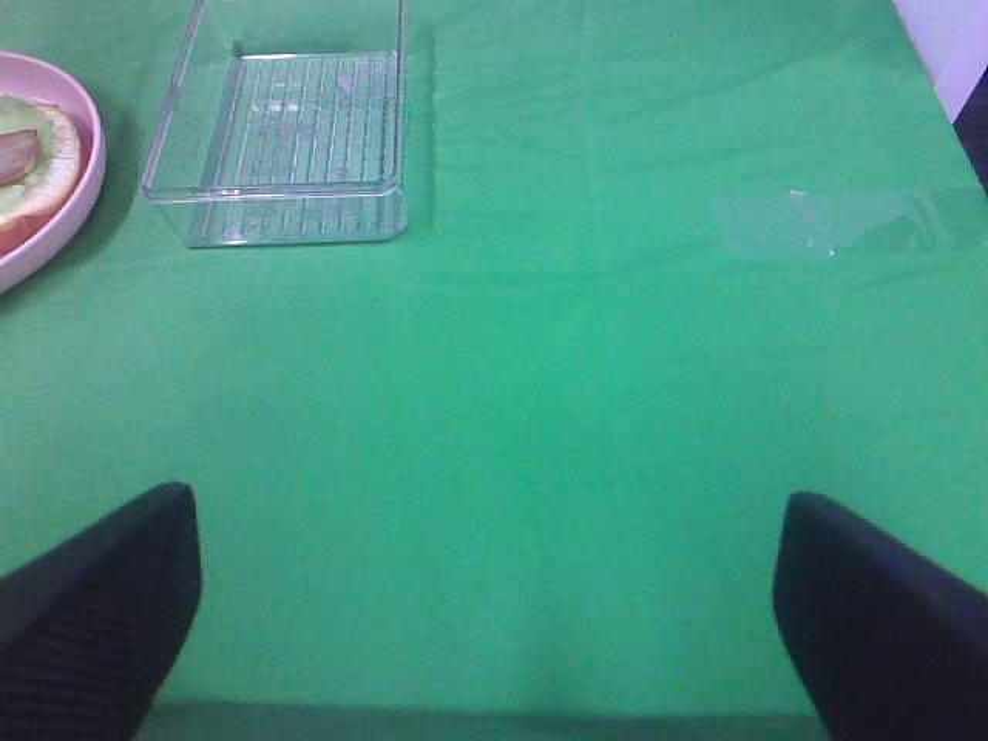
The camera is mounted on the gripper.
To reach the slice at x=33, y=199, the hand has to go left.
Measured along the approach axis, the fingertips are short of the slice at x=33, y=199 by 33 centimeters.
